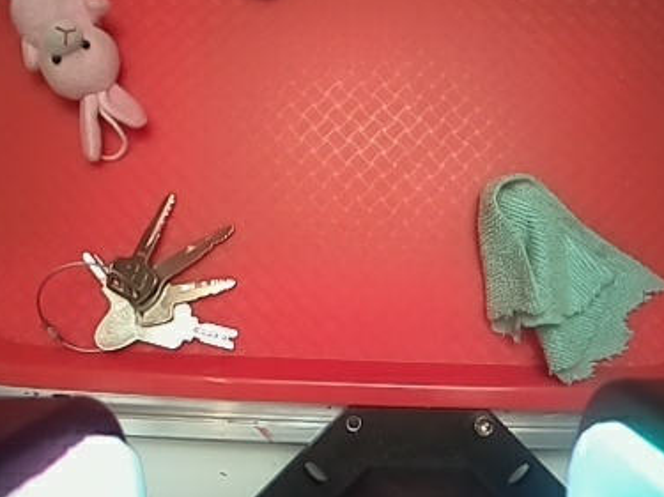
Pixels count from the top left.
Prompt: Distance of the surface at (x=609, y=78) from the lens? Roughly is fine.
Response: I'd estimate 299 millimeters.

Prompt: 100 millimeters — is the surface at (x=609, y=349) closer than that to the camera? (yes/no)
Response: No.

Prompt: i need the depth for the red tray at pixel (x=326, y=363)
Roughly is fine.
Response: Roughly 289 millimeters from the viewpoint.

